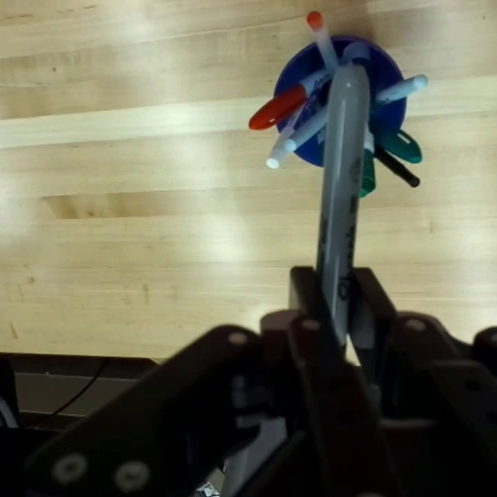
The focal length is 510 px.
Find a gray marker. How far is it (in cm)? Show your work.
Location: (348, 94)
Edges: (321, 203), (357, 206)
Apparent span = √((357 − 321)² + (206 − 203)²) = 36 px
Real span ≈ 1.1 cm
Depth = focal length × real span / apparent span = 510 × 1.1 / 36 = 15.6 cm
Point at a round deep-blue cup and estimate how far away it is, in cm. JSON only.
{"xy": [388, 114], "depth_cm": 31.4}
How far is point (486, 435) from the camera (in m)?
0.082
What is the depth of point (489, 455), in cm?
7.7
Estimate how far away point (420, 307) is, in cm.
48.7
